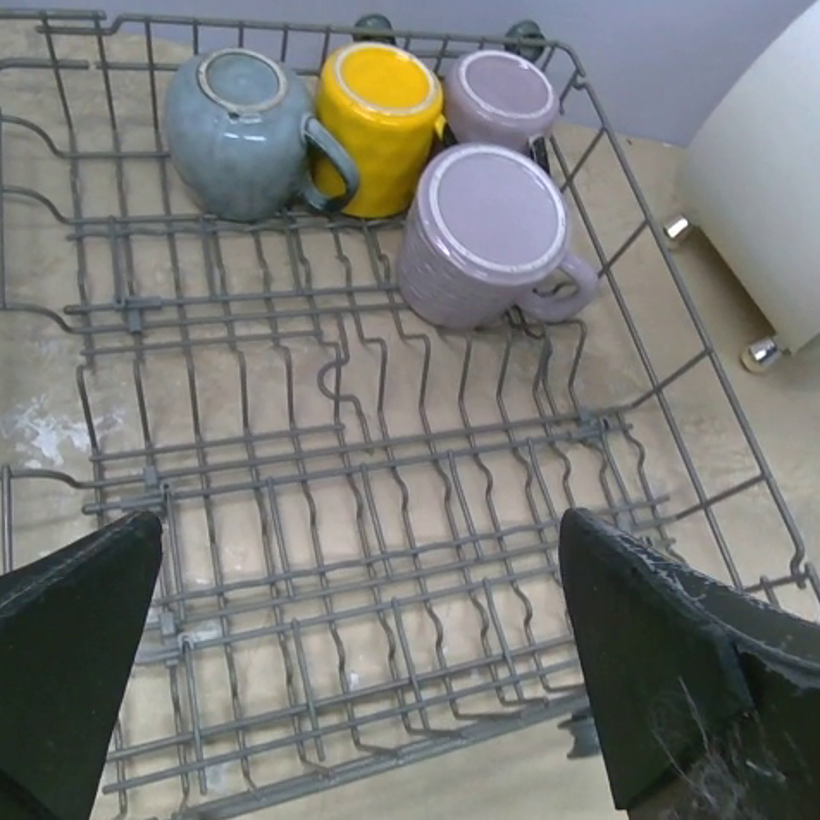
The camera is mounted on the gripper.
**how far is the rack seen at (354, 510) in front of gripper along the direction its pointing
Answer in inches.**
6.0 inches

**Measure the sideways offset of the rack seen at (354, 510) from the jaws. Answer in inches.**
left by 0.7 inches

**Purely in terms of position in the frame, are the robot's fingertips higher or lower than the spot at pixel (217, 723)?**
higher

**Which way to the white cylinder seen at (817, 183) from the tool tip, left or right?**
right

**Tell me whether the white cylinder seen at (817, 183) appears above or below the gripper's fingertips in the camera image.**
above

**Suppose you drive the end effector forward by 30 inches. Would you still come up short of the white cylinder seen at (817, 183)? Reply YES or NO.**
NO

